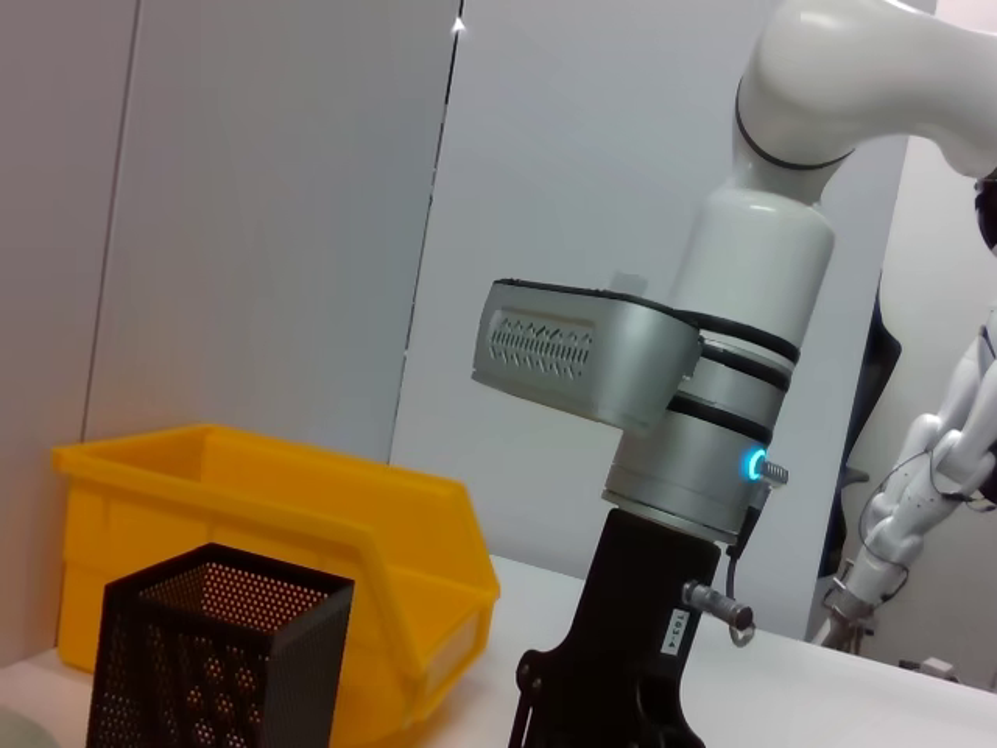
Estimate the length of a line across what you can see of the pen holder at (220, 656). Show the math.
Physical size ~ 9.6 cm
Opposite edges: (99, 639), (340, 668)
Apparent size = sqrt((340 - 99)**2 + (668 - 639)**2) = 243 px
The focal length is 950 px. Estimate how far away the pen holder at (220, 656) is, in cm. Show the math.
Distance from the camera = focal length * physical size / apparent size = 950 * 9.6 / 243 = 37.5 cm
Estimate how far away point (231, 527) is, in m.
0.473
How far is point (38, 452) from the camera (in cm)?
50.1
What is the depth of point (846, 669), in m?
0.720
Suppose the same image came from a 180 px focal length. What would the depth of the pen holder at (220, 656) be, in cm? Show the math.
Distance from the camera = focal length * physical size / apparent size = 180 * 9.6 / 243 = 7.1 cm
